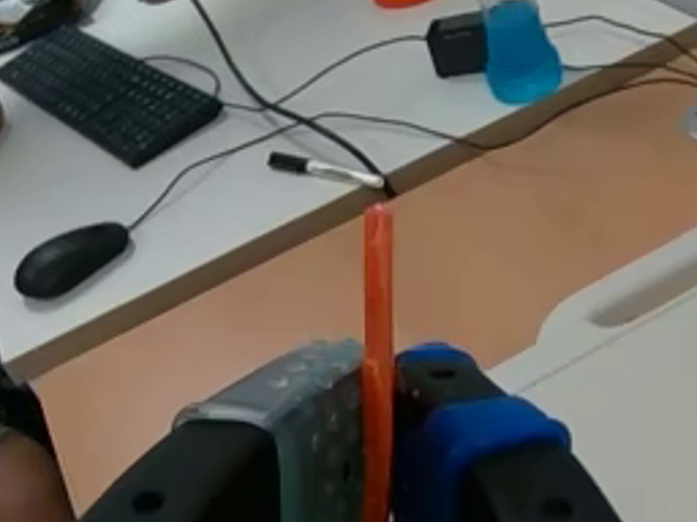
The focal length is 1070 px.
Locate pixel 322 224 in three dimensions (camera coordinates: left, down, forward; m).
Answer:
(0.020, -0.030, 0.923)

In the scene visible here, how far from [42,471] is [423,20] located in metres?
0.615

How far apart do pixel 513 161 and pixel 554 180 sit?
0.170ft

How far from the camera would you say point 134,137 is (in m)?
1.101

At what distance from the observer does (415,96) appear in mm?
1023

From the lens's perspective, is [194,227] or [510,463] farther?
[194,227]

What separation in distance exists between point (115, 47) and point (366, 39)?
1.048ft

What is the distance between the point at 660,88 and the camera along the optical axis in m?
0.931

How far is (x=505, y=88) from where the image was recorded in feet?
3.180

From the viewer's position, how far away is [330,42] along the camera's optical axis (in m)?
1.169

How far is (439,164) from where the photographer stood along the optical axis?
939mm

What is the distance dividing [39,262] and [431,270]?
1.132 feet

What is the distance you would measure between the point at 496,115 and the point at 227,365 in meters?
0.336

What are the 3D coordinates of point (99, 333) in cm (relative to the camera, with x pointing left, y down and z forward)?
(20.1, 6.1, 89.9)

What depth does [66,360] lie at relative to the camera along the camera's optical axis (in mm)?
900

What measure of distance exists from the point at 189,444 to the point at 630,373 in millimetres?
304

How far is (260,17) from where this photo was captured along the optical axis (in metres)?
1.279

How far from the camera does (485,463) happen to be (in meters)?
0.097

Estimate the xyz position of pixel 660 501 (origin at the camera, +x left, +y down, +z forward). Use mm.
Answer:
(-101, 78, 333)

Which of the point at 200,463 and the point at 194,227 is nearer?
the point at 200,463
